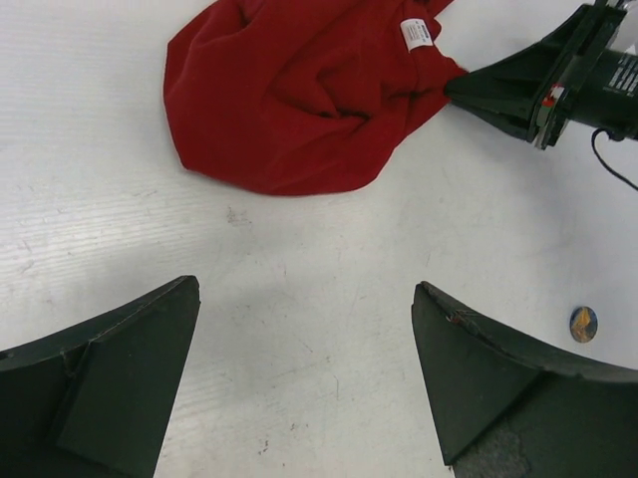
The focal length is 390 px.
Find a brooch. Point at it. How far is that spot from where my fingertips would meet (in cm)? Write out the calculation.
Where the fingertips would meet: pixel (303, 288), depth ≈ 14.9 cm
Brooch: pixel (584, 324), depth ≈ 47.2 cm
Forward = object depth − fingertip depth = 47.2 − 14.9 = 32.3 cm
Right of the fingertips ≈ 33.1 cm
Down from the fingertips ≈ 8.1 cm
Distance = √(forward² + right² + down²) = √(32.3² + 33.1² + 8.1²) = 47.0 cm
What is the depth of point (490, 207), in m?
0.41
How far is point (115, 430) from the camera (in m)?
0.09
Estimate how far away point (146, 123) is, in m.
0.27
